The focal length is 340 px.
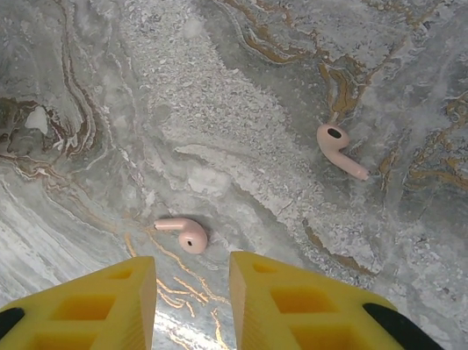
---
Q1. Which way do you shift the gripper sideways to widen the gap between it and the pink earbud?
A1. Left

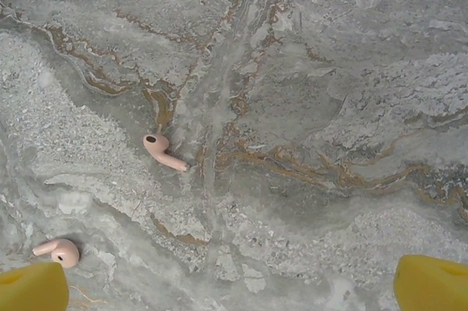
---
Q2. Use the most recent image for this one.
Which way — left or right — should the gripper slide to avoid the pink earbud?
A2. Right

